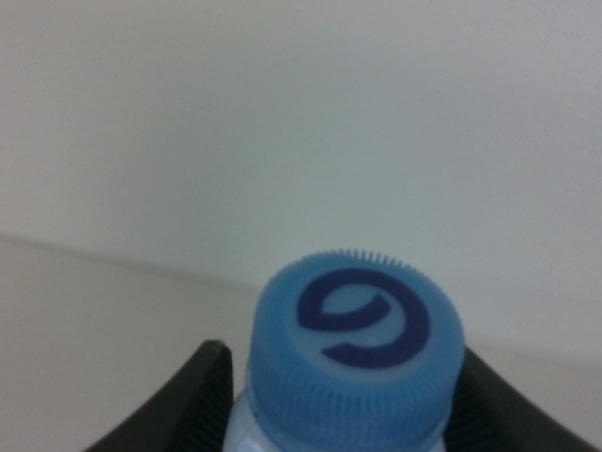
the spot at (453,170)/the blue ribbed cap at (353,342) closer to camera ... the blue ribbed cap at (353,342)
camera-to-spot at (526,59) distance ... 27 centimeters
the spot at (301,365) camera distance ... 8 centimeters
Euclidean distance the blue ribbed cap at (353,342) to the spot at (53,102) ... 31 centimeters
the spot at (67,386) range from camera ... 32 centimeters
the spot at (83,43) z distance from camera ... 31 centimeters
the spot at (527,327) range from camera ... 37 centimeters
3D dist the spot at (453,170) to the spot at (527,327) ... 13 centimeters
